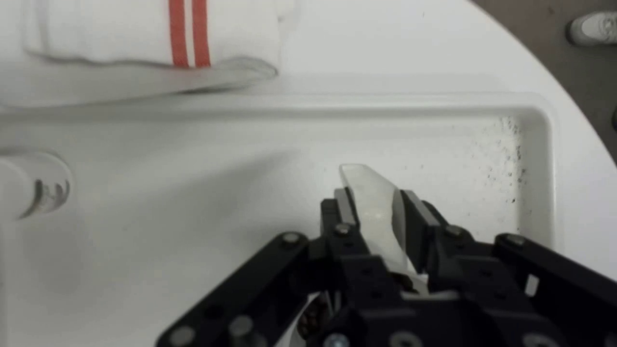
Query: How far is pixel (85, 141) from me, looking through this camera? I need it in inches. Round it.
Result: 11
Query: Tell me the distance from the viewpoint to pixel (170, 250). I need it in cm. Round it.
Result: 28
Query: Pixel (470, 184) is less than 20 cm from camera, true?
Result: No
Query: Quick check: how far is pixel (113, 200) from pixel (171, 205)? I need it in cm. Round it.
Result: 4
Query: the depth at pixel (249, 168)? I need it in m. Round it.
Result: 0.29
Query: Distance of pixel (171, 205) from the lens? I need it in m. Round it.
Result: 0.28
